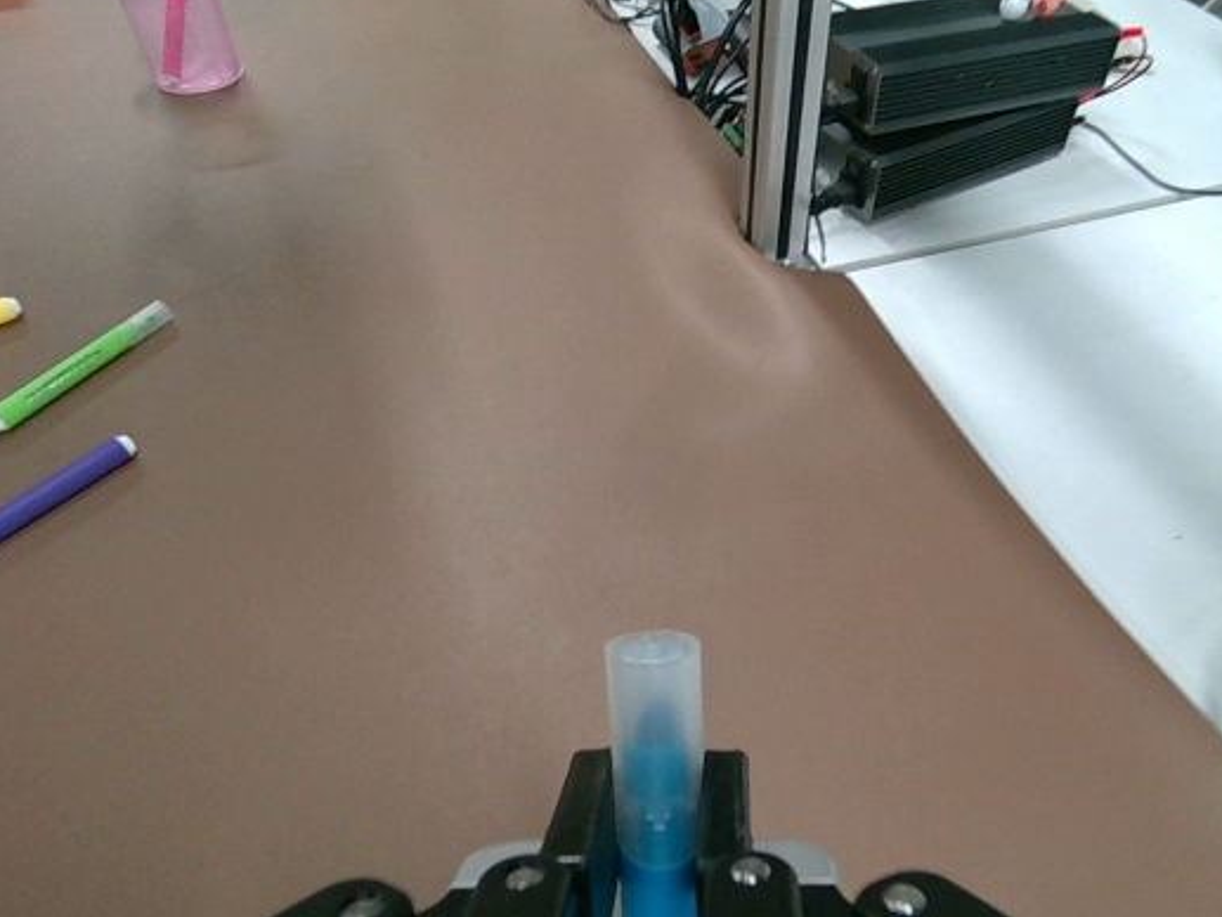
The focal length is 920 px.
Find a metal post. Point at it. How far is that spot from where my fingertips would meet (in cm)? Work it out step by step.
Where the fingertips would meet: pixel (659, 802), depth ≈ 16.4 cm
Metal post: pixel (795, 74), depth ≈ 58.5 cm
Forward = object depth - fingertip depth = 58.5 - 16.4 = 42.1 cm
Right of the fingertips ≈ 6.0 cm
Down from the fingertips ≈ -31.3 cm
Total distance = √(forward² + right² + down²) = √(42.1² + 6.0² + (-31.3)²) = 52.8 cm
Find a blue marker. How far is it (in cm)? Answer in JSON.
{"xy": [655, 823], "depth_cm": 14.7}
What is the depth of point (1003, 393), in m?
0.622
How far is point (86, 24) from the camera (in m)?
0.970
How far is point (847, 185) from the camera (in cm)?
75.1
